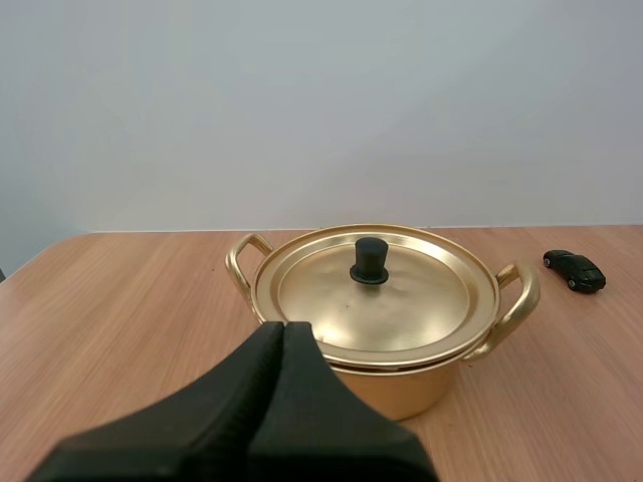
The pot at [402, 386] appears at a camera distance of 8.8 in.
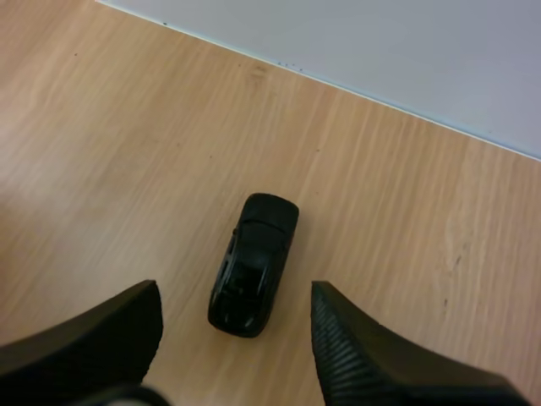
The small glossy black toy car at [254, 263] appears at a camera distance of 5.7 in.
